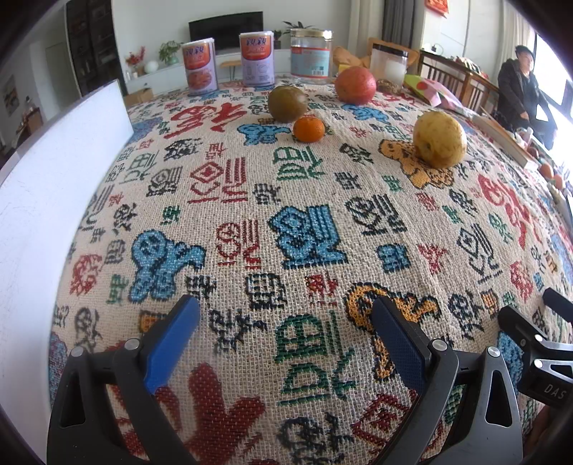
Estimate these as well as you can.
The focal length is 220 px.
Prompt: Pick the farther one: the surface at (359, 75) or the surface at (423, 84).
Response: The surface at (423, 84).

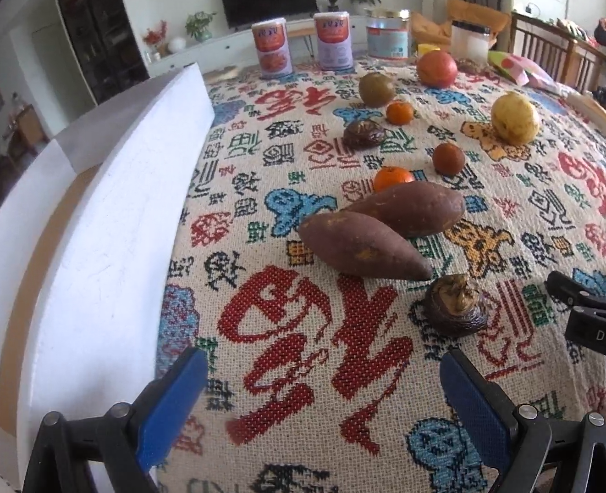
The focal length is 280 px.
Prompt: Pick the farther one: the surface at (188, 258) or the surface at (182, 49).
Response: The surface at (182, 49).

